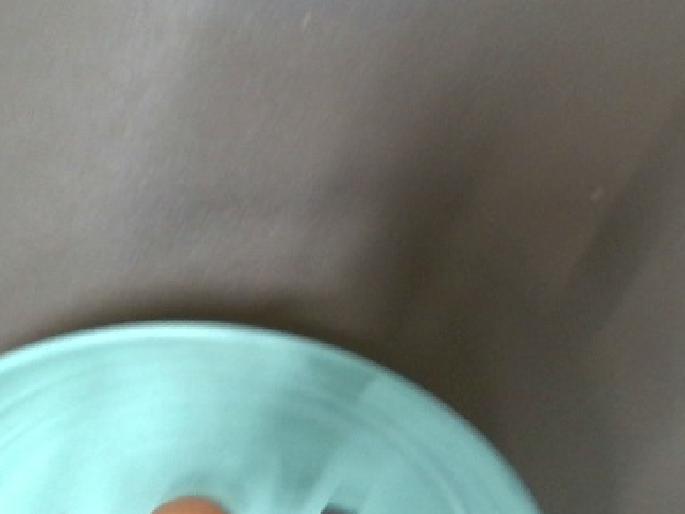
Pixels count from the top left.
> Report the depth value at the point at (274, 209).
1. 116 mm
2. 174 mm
2
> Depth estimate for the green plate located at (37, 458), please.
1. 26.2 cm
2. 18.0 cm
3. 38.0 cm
2
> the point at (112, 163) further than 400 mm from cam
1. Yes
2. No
2
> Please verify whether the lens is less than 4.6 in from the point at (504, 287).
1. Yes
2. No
2
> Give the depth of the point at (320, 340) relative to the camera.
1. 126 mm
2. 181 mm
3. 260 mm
2
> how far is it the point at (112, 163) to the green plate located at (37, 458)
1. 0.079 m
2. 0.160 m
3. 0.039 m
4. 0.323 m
1
